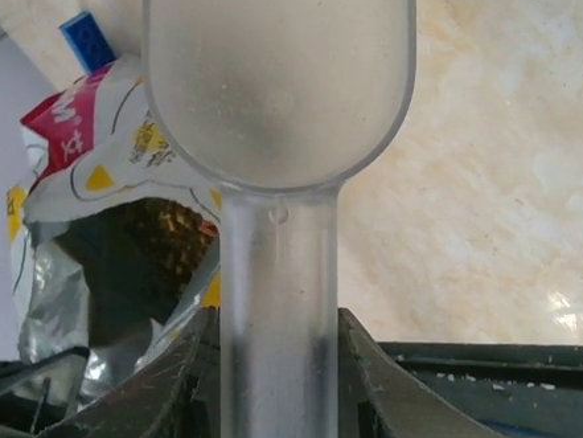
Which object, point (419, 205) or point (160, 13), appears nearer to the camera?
point (160, 13)

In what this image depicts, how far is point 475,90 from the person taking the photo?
28.1 centimetres

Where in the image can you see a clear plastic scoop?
[278, 32]

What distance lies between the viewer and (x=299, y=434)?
11.0 cm

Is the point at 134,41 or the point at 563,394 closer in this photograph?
the point at 563,394

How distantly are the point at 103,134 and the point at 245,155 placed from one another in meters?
0.347

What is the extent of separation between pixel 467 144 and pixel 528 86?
0.191 feet

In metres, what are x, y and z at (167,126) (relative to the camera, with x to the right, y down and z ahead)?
(-0.025, -0.019, 0.116)

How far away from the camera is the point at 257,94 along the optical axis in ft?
0.366

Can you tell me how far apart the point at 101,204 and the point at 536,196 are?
249mm

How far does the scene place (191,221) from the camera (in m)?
0.475

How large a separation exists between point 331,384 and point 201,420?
39mm

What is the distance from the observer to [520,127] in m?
0.275

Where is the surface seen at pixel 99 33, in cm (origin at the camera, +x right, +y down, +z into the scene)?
(-19.9, -19.2, 59.8)

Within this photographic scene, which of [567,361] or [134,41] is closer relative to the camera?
[567,361]

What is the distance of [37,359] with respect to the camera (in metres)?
0.432

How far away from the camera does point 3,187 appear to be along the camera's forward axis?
0.904 metres

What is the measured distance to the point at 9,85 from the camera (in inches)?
36.79
